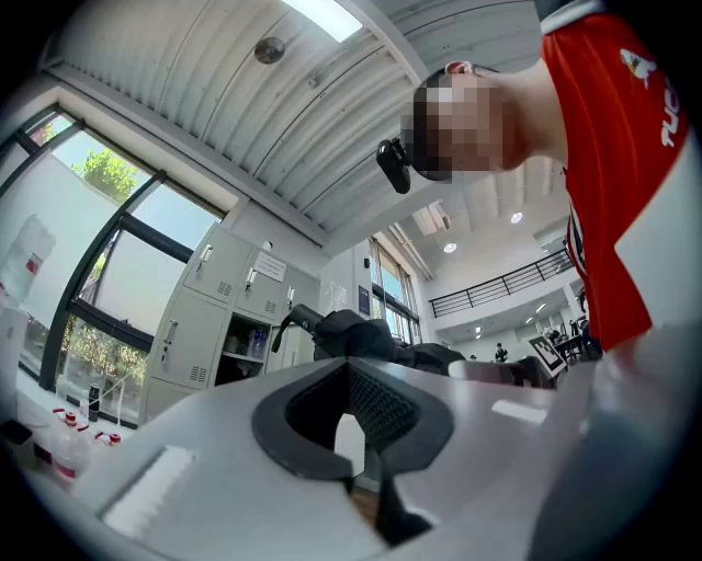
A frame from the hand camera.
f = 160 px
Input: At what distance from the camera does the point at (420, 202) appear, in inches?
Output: 66.1 in
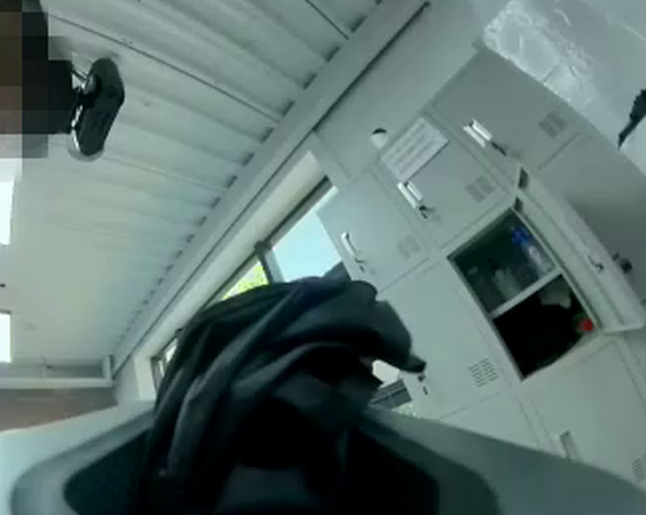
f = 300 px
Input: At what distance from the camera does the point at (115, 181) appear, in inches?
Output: 71.6 in
